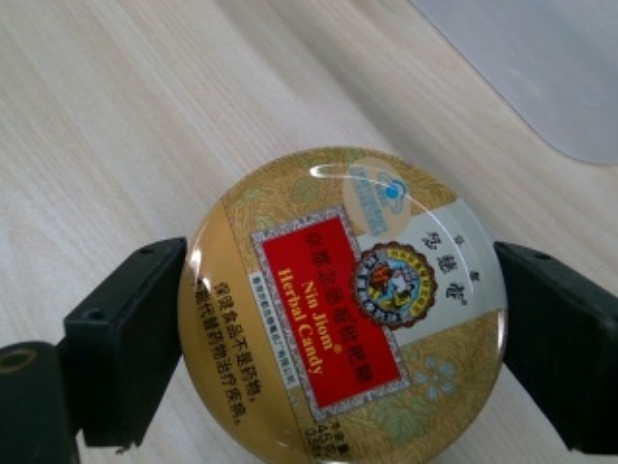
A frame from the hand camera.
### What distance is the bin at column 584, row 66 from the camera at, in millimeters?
That's 165 mm.

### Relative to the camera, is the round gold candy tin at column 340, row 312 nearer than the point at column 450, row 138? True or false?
True.

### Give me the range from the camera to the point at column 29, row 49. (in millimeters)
Close to 155 mm.

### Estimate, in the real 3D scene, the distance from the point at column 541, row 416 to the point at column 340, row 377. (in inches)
~4 in

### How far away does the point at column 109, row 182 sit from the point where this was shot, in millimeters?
The point at column 109, row 182 sits about 145 mm away.

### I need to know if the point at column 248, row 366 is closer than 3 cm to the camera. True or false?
False.

